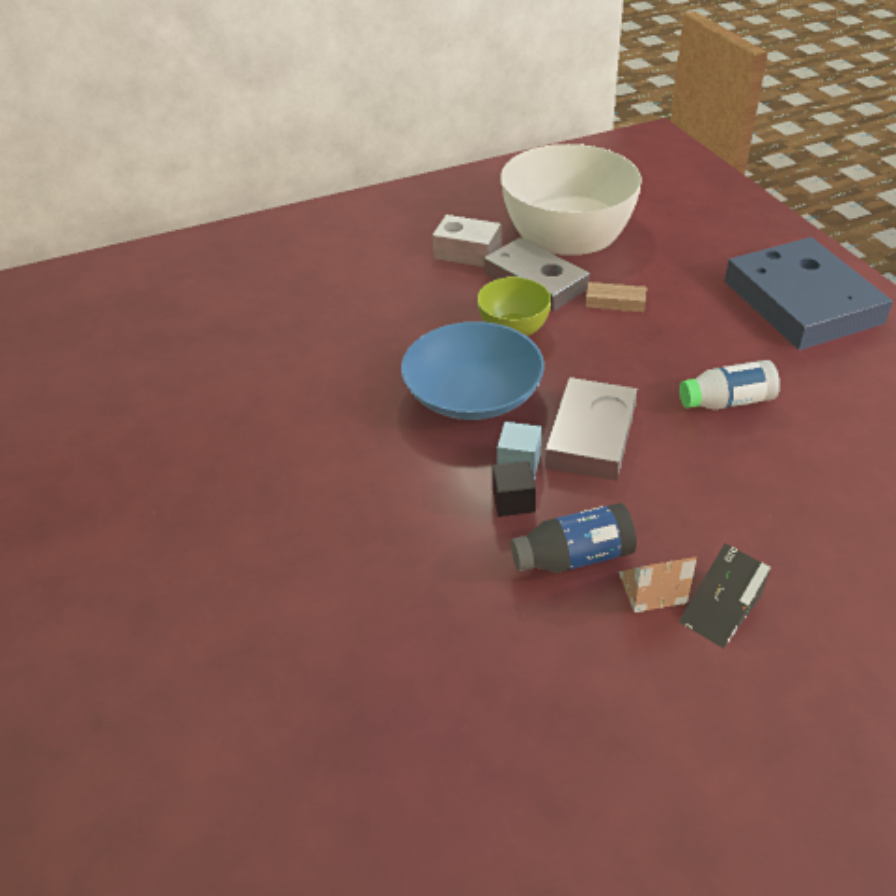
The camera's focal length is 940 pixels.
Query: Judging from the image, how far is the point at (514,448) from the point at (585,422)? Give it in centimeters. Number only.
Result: 9.0
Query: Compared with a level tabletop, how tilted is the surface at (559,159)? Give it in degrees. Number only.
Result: 80
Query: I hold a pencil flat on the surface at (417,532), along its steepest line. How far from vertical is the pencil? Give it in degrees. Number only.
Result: 90
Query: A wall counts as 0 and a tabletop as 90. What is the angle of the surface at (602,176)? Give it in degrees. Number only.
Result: 17
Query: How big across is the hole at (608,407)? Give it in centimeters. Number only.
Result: 3.8
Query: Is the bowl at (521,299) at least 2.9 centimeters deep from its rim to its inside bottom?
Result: yes
